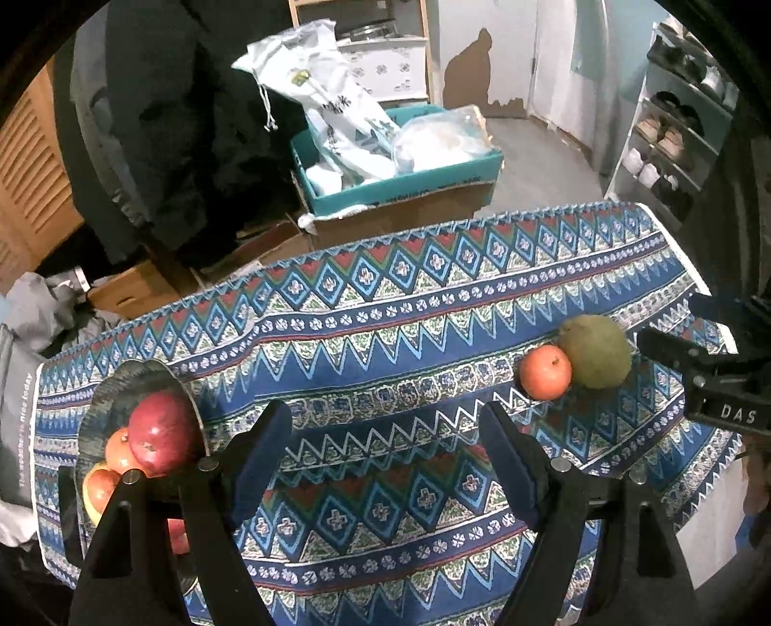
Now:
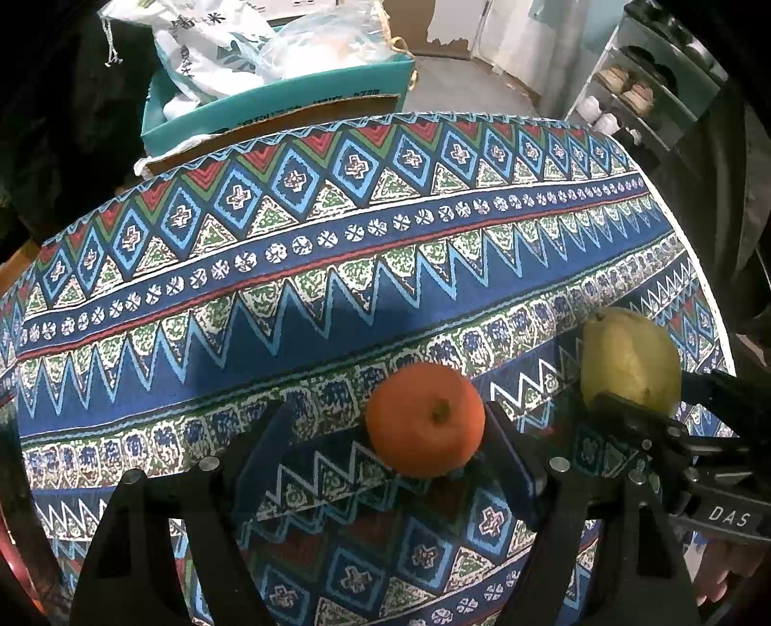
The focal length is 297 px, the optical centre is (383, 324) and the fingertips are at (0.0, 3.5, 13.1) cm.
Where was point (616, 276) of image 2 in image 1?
[641, 307]
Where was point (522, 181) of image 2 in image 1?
[581, 253]
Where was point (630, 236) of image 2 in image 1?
[652, 280]
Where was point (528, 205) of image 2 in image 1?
[586, 268]
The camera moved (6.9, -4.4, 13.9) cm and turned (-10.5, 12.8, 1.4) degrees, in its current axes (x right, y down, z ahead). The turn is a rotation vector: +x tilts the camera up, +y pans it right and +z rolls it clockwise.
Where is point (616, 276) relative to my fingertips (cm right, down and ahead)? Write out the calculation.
Same point in image 1: (641, 307)
Lens distortion: too large to triangulate
Depth by eye ≈ 17.6 cm
Right of the camera ≈ 18.1 cm
Down from the camera ≈ -3.7 cm
From the fingertips = (right, down, depth) - fingertips = (18.1, -3.7, 17.6) - (0.0, 3.5, 13.1) = (18.1, -7.2, 4.5) cm
Would the fingertips close on that exact spot? no
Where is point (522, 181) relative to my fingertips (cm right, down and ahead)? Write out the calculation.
Same point in image 1: (581, 253)
Lens distortion: too large to triangulate
Depth by eye ≈ 18.2 cm
Right of the camera ≈ 10.2 cm
Down from the camera ≈ -10.5 cm
From the fingertips = (right, down, depth) - fingertips = (10.2, -10.5, 18.2) - (0.0, 3.5, 13.1) = (10.2, -14.0, 5.1) cm
Would the fingertips close on that exact spot? no
